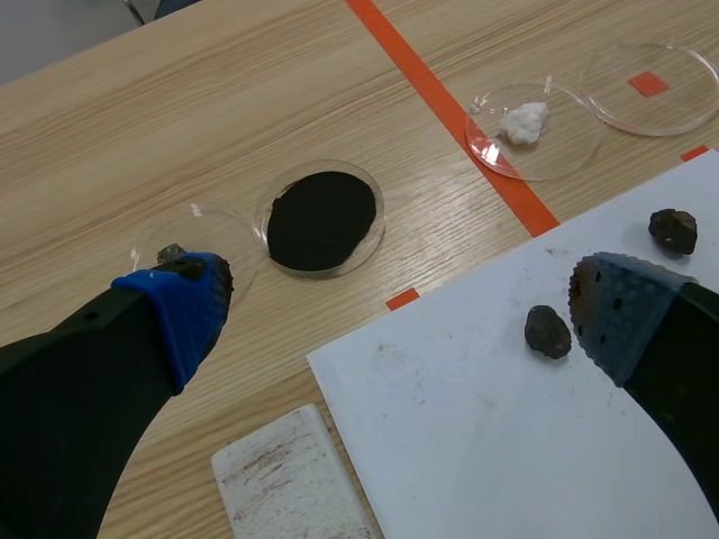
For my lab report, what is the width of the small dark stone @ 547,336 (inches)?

Roughly 1.0 inches

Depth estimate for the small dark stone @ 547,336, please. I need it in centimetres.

Roughly 23.2 centimetres

